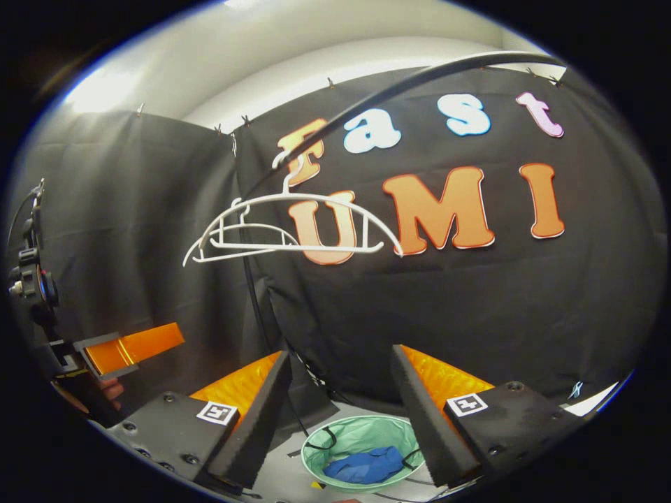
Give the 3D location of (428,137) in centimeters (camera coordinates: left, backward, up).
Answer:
(-32.2, -64.3, 45.3)

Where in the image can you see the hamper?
(359, 432)

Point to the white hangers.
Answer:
[296,223]

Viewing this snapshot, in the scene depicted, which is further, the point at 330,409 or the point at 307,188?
the point at 330,409

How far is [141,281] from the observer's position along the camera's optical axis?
64.3 cm

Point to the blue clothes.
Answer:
(367, 464)

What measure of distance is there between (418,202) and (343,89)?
67.4 cm

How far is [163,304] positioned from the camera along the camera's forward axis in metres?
0.707

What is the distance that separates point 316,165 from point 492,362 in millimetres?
1149

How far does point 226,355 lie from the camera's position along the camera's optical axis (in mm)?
865

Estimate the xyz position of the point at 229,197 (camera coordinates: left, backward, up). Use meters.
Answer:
(0.497, -0.950, 0.292)

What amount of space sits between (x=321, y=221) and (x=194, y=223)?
544 millimetres

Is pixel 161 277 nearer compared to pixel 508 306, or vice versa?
pixel 508 306

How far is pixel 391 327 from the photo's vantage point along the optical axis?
823 millimetres

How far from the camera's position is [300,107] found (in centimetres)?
84.4

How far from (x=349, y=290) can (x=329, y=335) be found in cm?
32.1

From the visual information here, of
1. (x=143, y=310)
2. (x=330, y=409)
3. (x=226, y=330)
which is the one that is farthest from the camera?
(x=330, y=409)

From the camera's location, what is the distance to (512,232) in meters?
0.566

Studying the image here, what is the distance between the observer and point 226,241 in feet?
2.735

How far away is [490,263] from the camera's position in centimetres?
61.7
